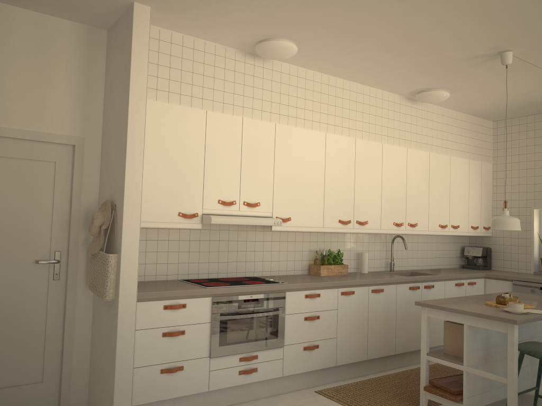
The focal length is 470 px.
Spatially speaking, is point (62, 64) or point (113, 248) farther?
point (62, 64)

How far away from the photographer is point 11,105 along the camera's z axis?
10.8ft

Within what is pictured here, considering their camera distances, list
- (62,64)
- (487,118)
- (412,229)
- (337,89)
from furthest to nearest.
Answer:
(487,118)
(412,229)
(337,89)
(62,64)

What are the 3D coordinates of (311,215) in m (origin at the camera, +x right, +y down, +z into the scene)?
(0.38, 0.15, 4.39)

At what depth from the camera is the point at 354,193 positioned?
15.5 ft

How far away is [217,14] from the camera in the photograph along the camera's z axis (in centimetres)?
333

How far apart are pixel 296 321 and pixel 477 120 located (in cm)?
381

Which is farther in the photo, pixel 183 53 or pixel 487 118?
pixel 487 118

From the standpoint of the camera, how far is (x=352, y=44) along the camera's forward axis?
380 cm

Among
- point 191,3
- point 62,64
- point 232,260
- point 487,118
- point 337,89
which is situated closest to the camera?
point 191,3

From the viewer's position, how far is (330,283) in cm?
417

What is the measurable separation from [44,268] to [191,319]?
3.71 ft

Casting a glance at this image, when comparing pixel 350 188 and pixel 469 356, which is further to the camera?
pixel 350 188

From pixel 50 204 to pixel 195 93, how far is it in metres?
1.38

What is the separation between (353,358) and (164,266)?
6.37 feet

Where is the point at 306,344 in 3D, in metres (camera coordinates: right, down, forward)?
(0.31, 1.25, 4.04)

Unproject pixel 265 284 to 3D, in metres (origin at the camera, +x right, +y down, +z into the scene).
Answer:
(-0.04, 0.69, 3.83)

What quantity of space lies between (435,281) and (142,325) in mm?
3268

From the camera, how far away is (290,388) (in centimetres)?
400

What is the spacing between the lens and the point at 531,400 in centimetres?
399

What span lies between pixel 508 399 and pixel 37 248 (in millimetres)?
3386

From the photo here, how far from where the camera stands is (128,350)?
3.10m

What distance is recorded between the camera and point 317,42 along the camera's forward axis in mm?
3775
